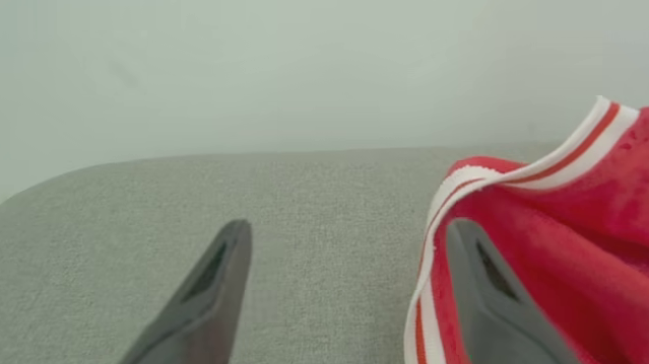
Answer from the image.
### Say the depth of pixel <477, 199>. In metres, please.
0.151

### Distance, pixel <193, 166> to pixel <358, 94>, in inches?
8.2

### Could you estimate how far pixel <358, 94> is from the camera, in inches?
20.6

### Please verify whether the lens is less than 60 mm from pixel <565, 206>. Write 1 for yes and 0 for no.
0

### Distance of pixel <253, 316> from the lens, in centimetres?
24.1

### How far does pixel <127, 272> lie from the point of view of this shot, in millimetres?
278

